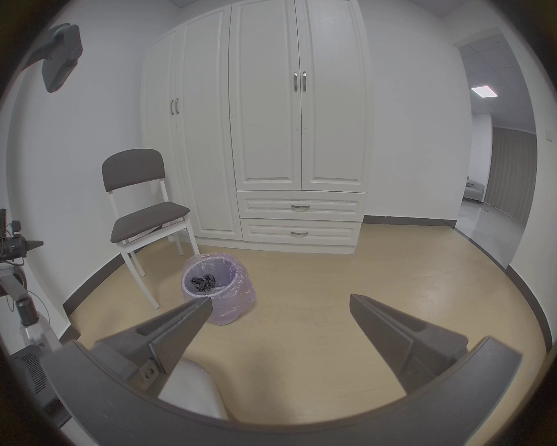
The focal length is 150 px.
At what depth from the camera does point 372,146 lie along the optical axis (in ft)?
2.24

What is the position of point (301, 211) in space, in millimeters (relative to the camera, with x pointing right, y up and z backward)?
(143, 70, -907)

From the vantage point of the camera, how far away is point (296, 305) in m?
0.67

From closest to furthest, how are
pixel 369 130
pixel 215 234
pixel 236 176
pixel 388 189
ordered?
pixel 369 130
pixel 236 176
pixel 215 234
pixel 388 189

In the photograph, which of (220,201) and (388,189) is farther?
(388,189)

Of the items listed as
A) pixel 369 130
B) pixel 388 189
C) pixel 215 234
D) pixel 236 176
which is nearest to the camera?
pixel 369 130

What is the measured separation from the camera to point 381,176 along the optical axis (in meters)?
1.23

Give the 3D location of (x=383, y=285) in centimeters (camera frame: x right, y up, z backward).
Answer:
(60.6, -35.5, -71.7)

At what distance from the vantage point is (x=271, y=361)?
0.43m

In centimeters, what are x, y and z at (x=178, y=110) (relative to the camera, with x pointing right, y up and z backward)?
(-64.6, 73.3, -71.7)

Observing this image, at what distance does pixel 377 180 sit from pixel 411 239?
0.64 metres

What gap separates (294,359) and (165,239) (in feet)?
4.82

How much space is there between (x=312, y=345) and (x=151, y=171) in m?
1.24

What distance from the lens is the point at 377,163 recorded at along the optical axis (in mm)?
1187

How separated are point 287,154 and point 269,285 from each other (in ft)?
2.37

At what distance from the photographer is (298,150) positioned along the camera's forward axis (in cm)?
76.3

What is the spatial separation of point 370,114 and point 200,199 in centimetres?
117.0

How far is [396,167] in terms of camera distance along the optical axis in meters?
1.16

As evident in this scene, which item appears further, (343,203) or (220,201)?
(220,201)

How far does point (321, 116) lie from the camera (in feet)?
2.18

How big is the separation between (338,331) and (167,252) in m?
1.32

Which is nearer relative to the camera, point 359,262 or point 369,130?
point 369,130

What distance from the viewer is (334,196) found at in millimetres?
837
